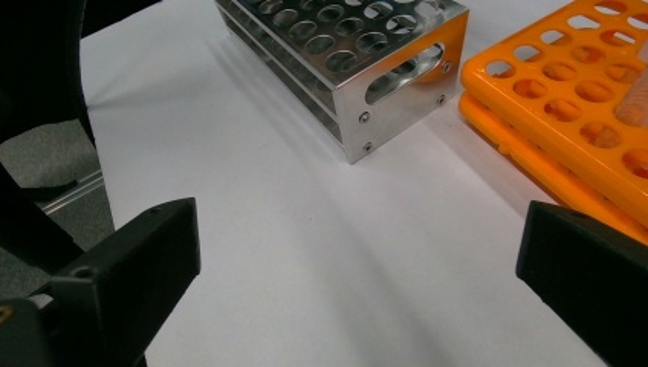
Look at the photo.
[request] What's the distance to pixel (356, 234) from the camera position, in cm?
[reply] roughly 21.7 cm
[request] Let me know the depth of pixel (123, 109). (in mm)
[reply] roughly 340 mm
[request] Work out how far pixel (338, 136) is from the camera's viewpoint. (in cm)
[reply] roughly 24.3 cm
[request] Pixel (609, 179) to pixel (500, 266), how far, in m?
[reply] roughly 0.068 m
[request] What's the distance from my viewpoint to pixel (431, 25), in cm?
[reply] roughly 20.2 cm
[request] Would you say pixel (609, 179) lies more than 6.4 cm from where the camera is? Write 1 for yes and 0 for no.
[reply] 1
